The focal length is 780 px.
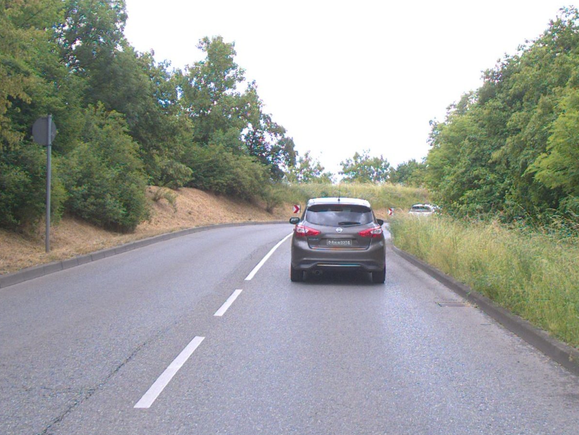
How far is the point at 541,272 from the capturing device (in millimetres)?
9677

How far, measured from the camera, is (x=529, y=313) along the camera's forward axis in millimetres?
9304

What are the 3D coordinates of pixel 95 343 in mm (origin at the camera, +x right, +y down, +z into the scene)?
(-2021, 1245, 8303)

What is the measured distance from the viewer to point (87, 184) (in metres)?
24.4

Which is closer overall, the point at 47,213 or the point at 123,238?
the point at 47,213

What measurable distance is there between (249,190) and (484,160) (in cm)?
2706

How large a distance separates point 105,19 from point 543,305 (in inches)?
1019

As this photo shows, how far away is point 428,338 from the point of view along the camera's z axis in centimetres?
874

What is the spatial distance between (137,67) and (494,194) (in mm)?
16946

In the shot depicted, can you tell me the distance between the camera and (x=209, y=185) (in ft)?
157

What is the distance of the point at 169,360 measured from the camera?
743cm

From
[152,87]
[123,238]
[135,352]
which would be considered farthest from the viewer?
[152,87]

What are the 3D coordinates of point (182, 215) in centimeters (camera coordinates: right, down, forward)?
(-519, -9, 3840)

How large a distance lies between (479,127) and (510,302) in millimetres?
18633

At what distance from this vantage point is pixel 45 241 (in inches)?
782

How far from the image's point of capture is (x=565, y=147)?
13.1 meters

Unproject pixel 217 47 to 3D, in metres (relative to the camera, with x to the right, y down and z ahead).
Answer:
(-5.11, -11.46, 55.11)

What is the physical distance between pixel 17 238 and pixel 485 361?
46.4ft

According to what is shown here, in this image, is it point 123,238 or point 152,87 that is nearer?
point 123,238

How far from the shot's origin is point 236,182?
49.1m

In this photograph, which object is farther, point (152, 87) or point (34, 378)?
point (152, 87)

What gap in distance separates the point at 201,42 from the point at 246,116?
5.80 meters

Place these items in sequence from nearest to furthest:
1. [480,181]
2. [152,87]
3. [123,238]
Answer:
[480,181], [123,238], [152,87]
